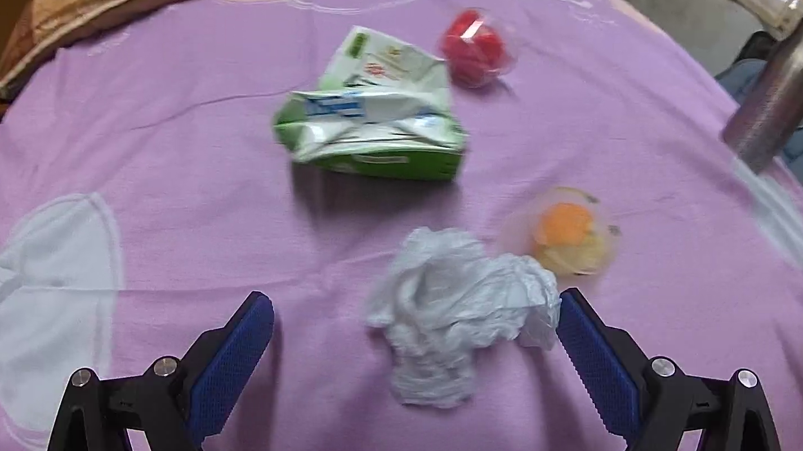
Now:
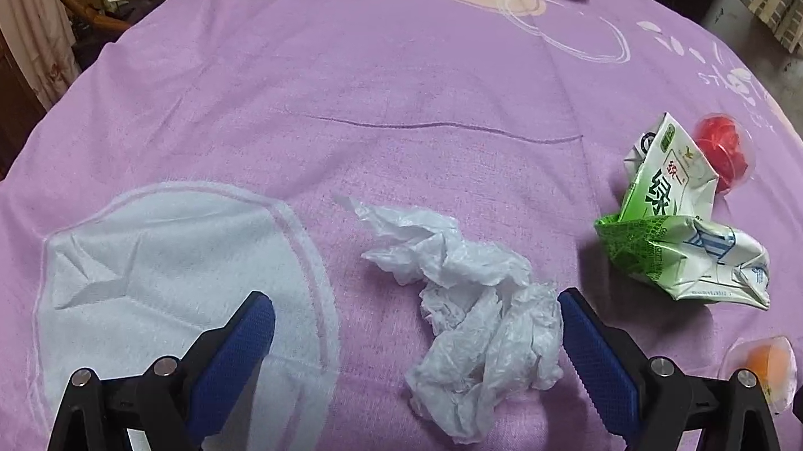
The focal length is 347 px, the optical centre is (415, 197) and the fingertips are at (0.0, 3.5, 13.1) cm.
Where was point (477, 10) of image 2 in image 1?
[260, 5]
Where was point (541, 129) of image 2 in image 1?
[279, 83]
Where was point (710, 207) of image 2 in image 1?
[446, 91]
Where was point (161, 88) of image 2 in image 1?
[30, 147]
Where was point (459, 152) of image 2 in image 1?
[203, 122]
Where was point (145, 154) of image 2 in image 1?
[26, 194]
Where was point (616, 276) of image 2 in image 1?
[332, 177]
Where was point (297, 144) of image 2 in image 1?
[107, 153]
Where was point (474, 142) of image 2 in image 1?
[214, 111]
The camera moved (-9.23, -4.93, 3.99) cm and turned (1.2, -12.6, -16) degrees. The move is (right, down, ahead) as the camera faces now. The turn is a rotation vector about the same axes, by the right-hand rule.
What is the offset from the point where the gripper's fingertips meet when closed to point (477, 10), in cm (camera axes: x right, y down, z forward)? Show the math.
Match in image 1: (260, 5)
Lens distortion: too large to triangulate
Estimated depth ≈ 28.2 cm
Right of the camera ≈ 5.8 cm
Down from the camera ≈ -17.2 cm
From the fingertips = (right, down, depth) - fingertips = (5.8, -17.2, 28.2) - (0.0, 3.5, 13.1) = (5.8, -20.7, 15.1) cm
Between the fingers? no
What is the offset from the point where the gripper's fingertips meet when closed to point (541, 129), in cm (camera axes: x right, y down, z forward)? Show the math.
Match in image 1: (279, 83)
Lens distortion: too large to triangulate
Estimated depth ≈ 18.8 cm
Right of the camera ≈ 7.3 cm
Down from the camera ≈ -3.9 cm
From the fingertips = (right, down, depth) - fingertips = (7.3, -3.9, 18.8) - (0.0, 3.5, 13.1) = (7.3, -7.4, 5.7) cm
Between the fingers? no
